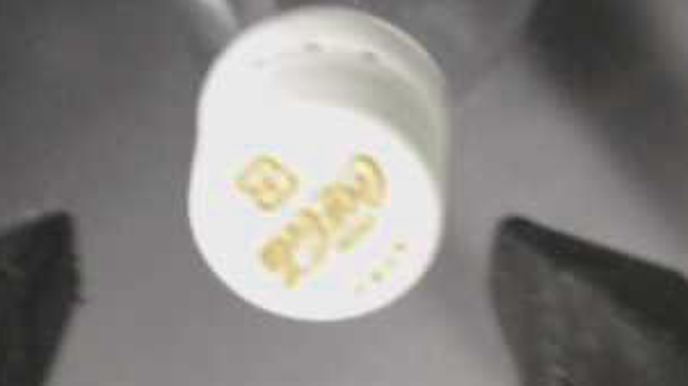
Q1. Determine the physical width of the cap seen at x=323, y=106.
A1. That'd be about 3 centimetres.

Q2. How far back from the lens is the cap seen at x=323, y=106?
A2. Roughly 17 centimetres.

